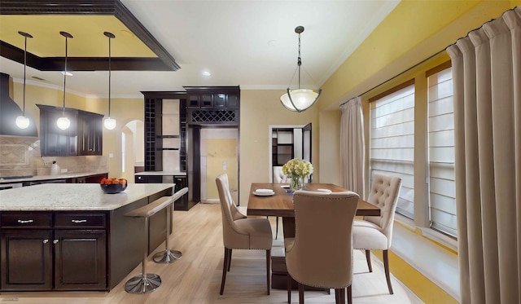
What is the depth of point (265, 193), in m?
2.352
